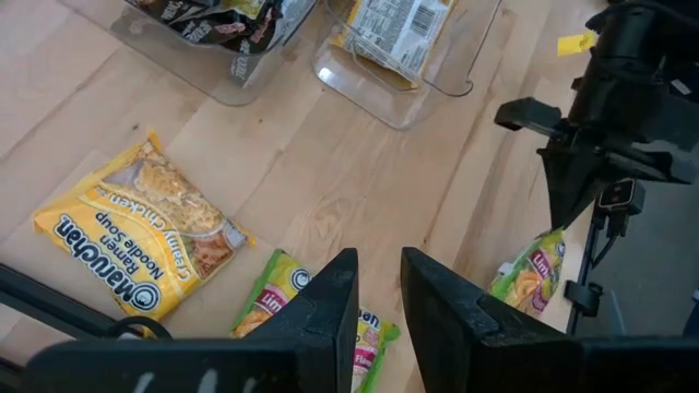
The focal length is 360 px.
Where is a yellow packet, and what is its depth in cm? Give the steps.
Position in the image: (137, 224)
Edge pixels: (88, 176), (194, 289)
Size in the image = sqrt((194 - 88)^2 + (289 - 176)^2) = 155 px
True size ≈ 12.7 cm
Distance from the camera = focal length * true size / size in the image = 360 * 12.7 / 155 = 29.5 cm
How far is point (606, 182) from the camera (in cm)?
32.2
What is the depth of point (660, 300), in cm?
170.5
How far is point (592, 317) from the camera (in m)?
0.47
